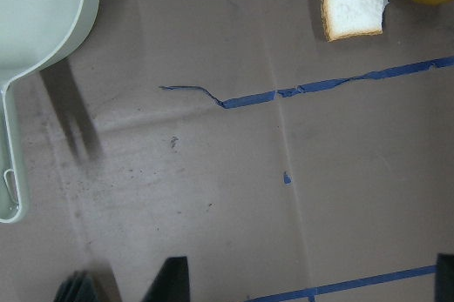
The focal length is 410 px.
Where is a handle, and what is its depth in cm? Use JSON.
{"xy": [14, 191], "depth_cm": 37.9}
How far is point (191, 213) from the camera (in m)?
0.464
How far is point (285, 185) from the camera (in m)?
0.460
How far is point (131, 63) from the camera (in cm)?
43.7
